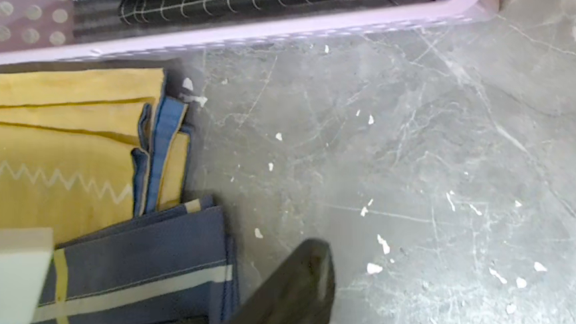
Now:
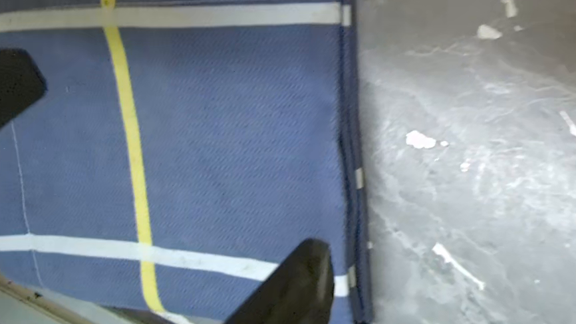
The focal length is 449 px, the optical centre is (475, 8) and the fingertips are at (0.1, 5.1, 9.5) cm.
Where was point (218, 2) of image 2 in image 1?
[141, 282]
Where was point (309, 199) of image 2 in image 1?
out of view
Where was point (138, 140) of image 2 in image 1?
out of view
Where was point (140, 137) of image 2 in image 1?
out of view
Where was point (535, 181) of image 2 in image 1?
out of view
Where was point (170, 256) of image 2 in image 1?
out of view
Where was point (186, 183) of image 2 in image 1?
out of view
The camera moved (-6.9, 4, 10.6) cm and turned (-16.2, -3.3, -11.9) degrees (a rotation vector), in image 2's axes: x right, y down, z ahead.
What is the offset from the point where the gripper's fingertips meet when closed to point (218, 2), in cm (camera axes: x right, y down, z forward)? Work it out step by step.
Match in image 1: (141, 282)
Lens distortion: small, but non-square pixels can throw off triangulation
Estimated depth ≈ 20.0 cm
Right of the camera = (x − centre x) × depth ÷ focal length = (218 − 475) × 20.0 ÷ 449 = -11.4 cm
Down from the camera = (y − centre y) × depth ÷ focal length = (2 − 8) × 20.0 ÷ 449 = -0.3 cm
From the fingertips = (right, down, depth) − fingertips = (-11.4, -0.3, 20.0) − (0.1, 5.1, 9.5) = (-11.5, -5.4, 10.5) cm
Between the fingers? no
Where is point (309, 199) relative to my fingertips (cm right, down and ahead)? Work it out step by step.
Match in image 1: out of view, so can't triangulate
Estimated depth ≈ 19.5 cm
Right of the camera ≈ -7.3 cm
Down from the camera ≈ 7.8 cm
From the fingertips = (right, down, depth) − fingertips = (-7.3, 7.8, 19.5) − (0.1, 5.1, 9.5) = (-7.4, 2.7, 10.0) cm
Between the fingers? no
